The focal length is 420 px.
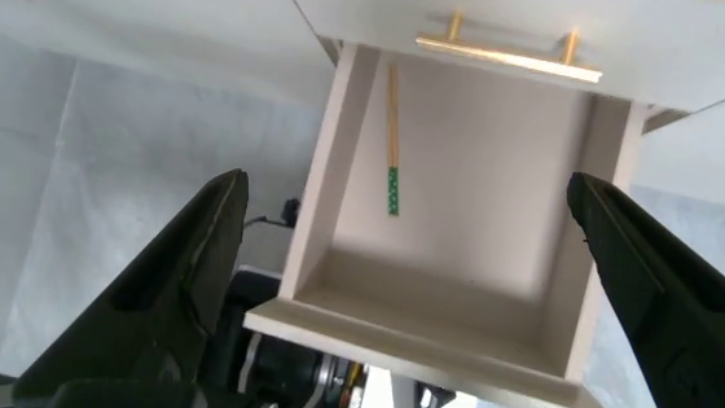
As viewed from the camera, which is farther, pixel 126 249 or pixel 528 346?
pixel 126 249

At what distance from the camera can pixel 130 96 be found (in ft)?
3.72

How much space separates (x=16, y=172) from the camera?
43.37 inches

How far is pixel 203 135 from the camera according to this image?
110.5 centimetres

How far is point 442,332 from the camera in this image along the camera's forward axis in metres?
0.56

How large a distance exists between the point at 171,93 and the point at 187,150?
0.499 ft

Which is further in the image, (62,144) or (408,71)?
(62,144)

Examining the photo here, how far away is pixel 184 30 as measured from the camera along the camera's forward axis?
596 mm

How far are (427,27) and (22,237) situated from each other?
127.3 centimetres

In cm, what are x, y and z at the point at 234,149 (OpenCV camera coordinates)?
(-32.2, -13.8, 109.2)

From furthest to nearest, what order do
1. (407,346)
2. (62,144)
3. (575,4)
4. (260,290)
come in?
(62,144) > (260,290) > (407,346) > (575,4)

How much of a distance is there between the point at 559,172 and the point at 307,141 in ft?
2.07

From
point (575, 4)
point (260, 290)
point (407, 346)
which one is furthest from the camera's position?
point (260, 290)

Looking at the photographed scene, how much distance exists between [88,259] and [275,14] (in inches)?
42.76

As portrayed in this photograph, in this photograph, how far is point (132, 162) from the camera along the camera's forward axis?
3.780 feet

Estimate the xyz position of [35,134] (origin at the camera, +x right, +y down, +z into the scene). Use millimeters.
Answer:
(-834, -180, 1116)

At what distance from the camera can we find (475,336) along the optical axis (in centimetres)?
57.6

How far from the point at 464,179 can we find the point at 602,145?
185mm

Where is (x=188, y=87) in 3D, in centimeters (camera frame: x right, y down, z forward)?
(-44.4, -29.9, 110.2)

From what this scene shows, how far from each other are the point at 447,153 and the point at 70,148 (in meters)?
1.08

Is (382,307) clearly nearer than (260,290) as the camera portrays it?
Yes

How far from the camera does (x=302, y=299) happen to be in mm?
529

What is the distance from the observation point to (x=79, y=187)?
3.925 feet
